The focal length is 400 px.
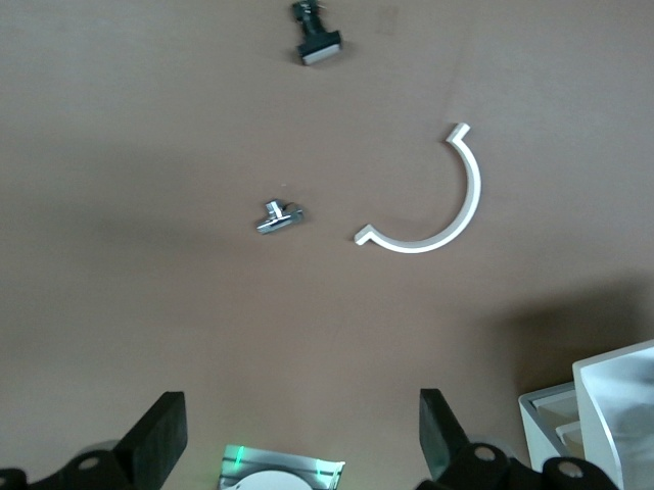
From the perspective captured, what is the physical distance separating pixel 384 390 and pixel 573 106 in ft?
1.523

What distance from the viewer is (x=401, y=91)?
1.551 feet

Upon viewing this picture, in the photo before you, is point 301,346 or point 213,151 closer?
point 213,151

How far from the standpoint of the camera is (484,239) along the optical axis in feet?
1.747

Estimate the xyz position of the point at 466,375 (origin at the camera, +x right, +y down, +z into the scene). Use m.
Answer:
(0.207, 0.191, 0.600)

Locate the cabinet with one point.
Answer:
[603, 409]

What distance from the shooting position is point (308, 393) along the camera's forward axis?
0.605m

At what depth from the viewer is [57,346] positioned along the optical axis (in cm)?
57.0

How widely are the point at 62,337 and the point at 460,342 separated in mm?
577

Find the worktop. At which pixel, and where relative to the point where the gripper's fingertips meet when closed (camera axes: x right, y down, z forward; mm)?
[154, 307], offset (-236, 20, 390)

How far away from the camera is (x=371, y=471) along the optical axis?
2.152 feet

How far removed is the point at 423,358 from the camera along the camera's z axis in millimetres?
589

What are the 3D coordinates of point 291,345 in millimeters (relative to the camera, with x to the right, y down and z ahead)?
(-56, 140, 578)

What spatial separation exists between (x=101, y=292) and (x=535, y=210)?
0.600 m

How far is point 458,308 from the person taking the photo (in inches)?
22.22

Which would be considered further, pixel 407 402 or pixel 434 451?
pixel 407 402

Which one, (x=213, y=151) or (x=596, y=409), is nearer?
(x=596, y=409)

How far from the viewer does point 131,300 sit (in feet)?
1.806

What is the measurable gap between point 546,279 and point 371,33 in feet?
1.312
